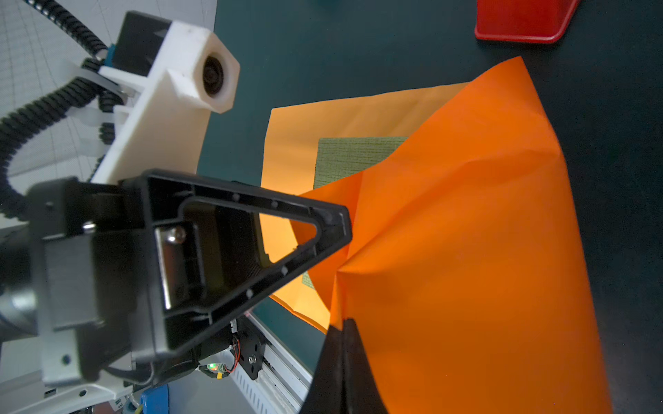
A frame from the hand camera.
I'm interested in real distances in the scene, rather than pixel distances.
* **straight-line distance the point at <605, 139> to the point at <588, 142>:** 0.8 cm
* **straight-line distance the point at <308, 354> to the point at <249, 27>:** 55.8 cm
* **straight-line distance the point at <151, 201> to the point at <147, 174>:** 1.0 cm
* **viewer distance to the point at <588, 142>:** 16.1 cm
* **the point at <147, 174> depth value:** 8.9 cm
